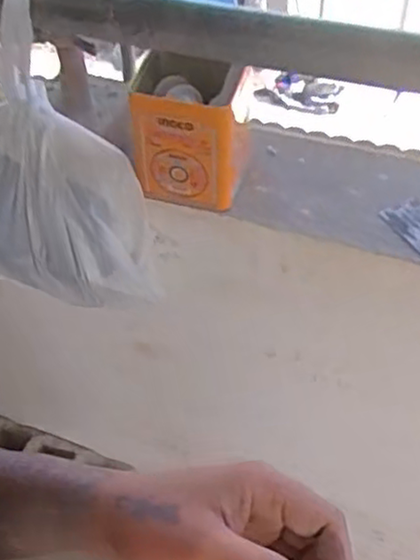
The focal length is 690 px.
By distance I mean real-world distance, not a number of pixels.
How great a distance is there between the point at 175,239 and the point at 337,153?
0.227 metres

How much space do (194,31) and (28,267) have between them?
39.1 cm

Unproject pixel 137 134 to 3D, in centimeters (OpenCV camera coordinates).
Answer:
(-8.2, -16.3, 78.5)

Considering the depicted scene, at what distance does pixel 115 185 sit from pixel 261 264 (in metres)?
0.195

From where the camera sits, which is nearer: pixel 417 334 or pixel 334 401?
pixel 417 334

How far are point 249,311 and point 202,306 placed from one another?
0.071 metres

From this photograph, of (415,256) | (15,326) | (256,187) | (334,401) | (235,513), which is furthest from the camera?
(15,326)

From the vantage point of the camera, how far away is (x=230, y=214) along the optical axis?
818 mm

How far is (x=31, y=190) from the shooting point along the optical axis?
0.801 m

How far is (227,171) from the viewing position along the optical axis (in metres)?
0.779

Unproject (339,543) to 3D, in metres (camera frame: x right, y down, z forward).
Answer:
(0.067, 0.136, 0.346)

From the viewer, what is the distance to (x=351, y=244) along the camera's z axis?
2.533 feet

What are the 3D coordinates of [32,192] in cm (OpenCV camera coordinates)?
(-20.7, -10.2, 80.2)

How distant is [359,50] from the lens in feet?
1.929

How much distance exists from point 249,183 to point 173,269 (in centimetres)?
15.7

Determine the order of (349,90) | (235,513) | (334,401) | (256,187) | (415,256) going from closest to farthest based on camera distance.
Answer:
(235,513) < (415,256) < (256,187) < (334,401) < (349,90)

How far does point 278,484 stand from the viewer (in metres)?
0.356

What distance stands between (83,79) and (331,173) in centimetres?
32.3

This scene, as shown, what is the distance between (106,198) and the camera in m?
0.778

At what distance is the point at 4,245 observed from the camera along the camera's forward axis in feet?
2.877

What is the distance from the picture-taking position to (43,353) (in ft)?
4.521

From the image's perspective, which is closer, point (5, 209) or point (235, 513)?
point (235, 513)

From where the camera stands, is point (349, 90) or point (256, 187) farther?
point (349, 90)
